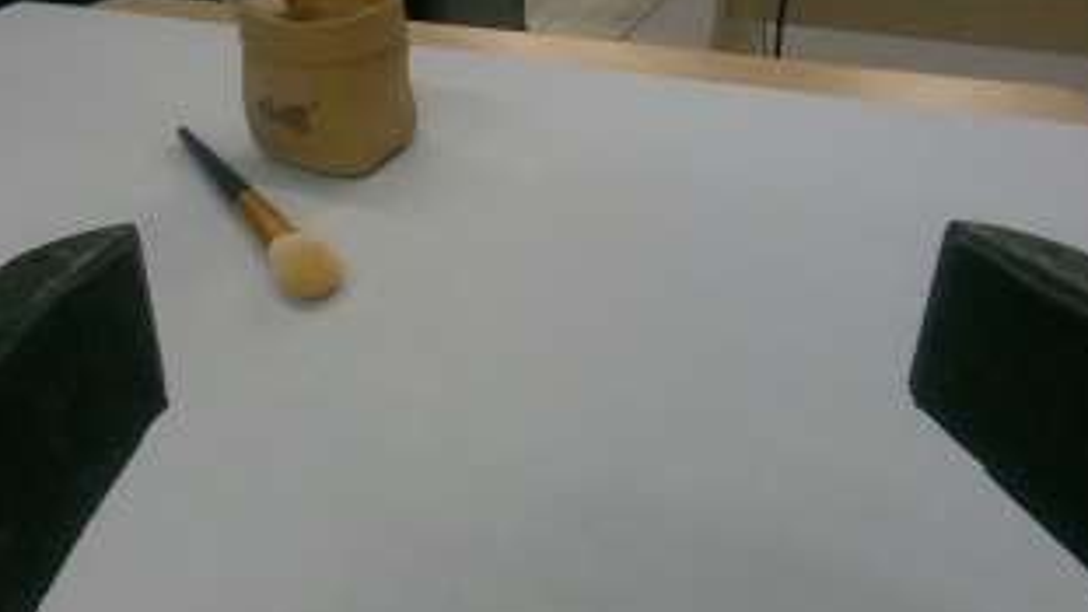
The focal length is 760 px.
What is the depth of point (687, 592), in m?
0.18
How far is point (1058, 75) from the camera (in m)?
1.37
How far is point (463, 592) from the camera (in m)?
0.19
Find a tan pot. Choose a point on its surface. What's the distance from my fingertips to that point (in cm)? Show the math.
Where the fingertips would meet: pixel (541, 313), depth ≈ 11.2 cm
Tan pot: pixel (327, 54), depth ≈ 33.1 cm
Forward = object depth - fingertip depth = 33.1 - 11.2 = 21.9 cm
Right of the fingertips ≈ -7.6 cm
Down from the fingertips ≈ -10.0 cm
Straight-line distance = sqrt(forward^2 + right^2 + down^2) = sqrt(21.9^2 + (-7.6)^2 + (-10.0)^2) = 25.2 cm
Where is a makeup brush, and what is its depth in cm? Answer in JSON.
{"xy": [299, 260], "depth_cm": 28.8}
